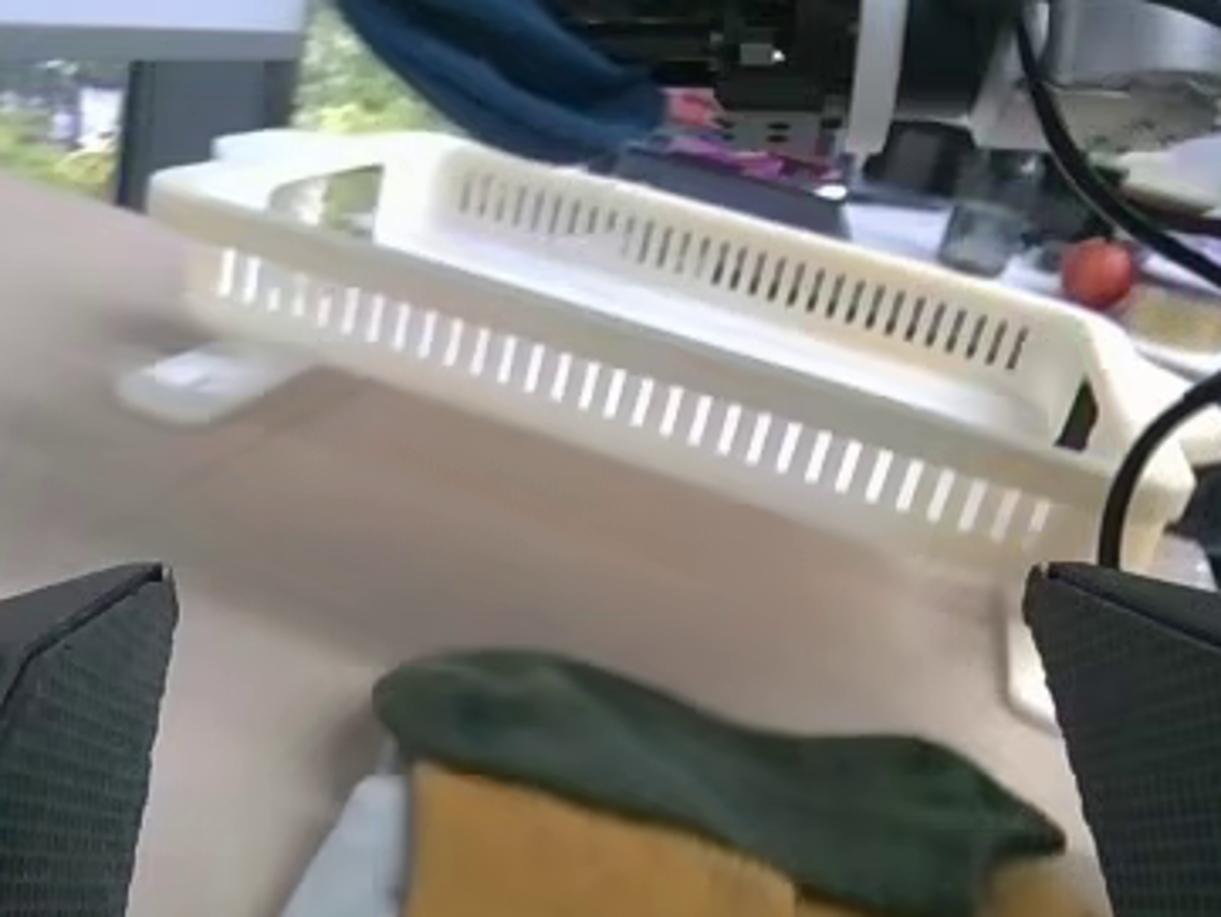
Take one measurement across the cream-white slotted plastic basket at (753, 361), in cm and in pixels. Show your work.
True span ≈ 29.9 cm
Edges: (152, 184), (1113, 467)
Span in the image = √((1113 - 152)² + (467 - 184)²) = 1002 px
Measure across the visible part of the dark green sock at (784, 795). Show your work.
True span ≈ 17.1 cm
Edges: (377, 684), (1016, 858)
Span in the image = √((1016 - 377)² + (858 - 684)²) = 662 px
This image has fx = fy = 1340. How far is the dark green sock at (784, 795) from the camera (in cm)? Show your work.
Distance from the camera = focal length × true span / span in the image = 1340 × 17.1 / 662 = 34.6 cm
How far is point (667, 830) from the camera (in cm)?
31.2
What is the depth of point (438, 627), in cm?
41.9
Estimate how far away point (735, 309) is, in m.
0.634
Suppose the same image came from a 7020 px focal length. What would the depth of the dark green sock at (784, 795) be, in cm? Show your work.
Distance from the camera = focal length × true span / span in the image = 7020 × 17.1 / 662 = 181.3 cm
